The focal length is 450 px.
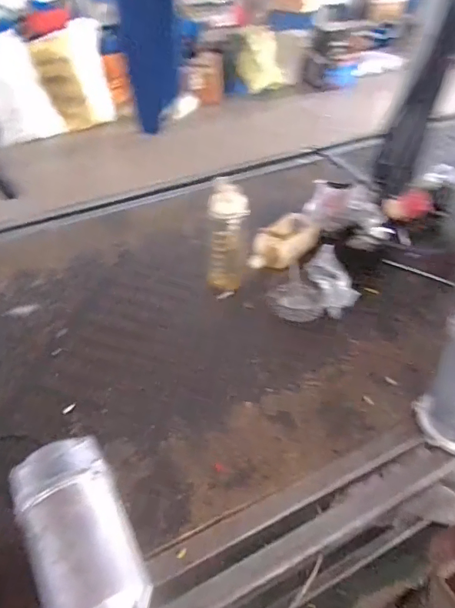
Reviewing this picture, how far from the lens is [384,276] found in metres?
1.21

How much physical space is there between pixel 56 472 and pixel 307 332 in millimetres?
589

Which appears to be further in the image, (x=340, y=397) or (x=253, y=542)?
(x=340, y=397)

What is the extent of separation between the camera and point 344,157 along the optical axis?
156.2 cm

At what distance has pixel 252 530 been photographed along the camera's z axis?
0.69m

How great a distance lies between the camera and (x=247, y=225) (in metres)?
1.42

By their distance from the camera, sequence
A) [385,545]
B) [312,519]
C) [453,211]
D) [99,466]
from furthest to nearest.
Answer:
1. [385,545]
2. [453,211]
3. [312,519]
4. [99,466]

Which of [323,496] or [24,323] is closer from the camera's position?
[323,496]

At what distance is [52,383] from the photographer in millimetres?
868

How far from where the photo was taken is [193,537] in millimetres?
677

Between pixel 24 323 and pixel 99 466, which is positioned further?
pixel 24 323

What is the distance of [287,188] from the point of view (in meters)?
1.41

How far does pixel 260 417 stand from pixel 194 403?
12.4 centimetres

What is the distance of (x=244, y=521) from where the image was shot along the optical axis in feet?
2.30

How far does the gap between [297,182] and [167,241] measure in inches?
18.12

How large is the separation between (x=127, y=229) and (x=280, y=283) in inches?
18.56

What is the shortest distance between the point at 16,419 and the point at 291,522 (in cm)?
51.2

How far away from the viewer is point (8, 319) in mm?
974

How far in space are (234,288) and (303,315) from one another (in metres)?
0.17

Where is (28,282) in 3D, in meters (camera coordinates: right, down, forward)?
(-0.483, -0.051, 1.087)

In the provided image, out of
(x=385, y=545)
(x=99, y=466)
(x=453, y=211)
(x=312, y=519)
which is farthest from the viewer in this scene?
(x=385, y=545)

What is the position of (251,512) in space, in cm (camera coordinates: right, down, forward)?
(3.9, 33.2, 71.4)

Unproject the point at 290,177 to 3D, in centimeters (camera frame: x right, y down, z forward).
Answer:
(19.8, -39.4, 139.5)
